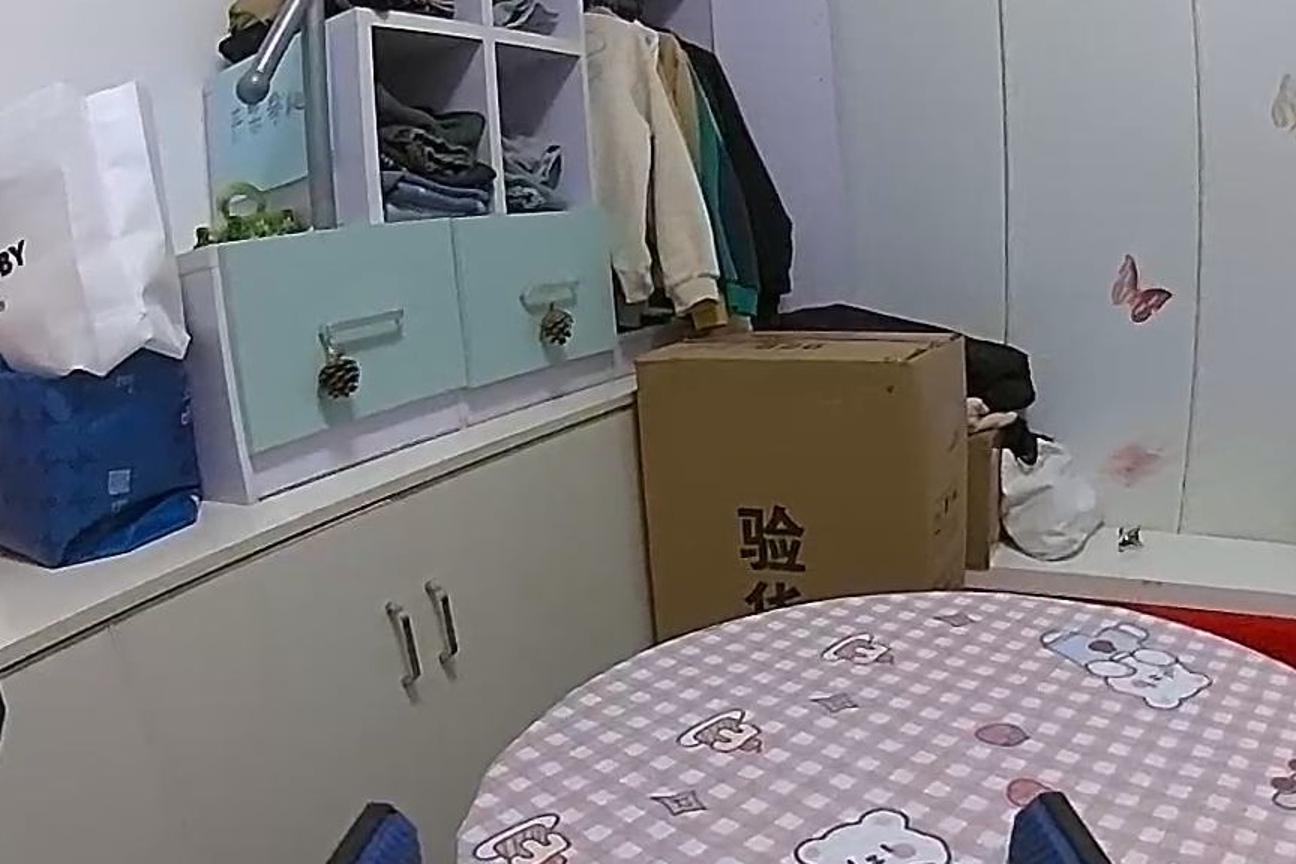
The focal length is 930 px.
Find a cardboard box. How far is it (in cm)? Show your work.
Location: (980, 443)
Edges: (983, 432), (983, 569)
Apparent span = 569 − 432 = 137 px
Real span ≈ 25.3 cm
Distance from the camera = focal length × real span / apparent span = 930 × 25.3 / 137 = 171.7 cm
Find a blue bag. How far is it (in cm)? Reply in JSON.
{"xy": [80, 464], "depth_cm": 78.8}
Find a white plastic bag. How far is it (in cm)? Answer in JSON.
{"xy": [47, 192], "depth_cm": 70.9}
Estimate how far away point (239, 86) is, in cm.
88.4
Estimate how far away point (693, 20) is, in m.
1.756
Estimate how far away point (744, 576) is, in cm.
143.6
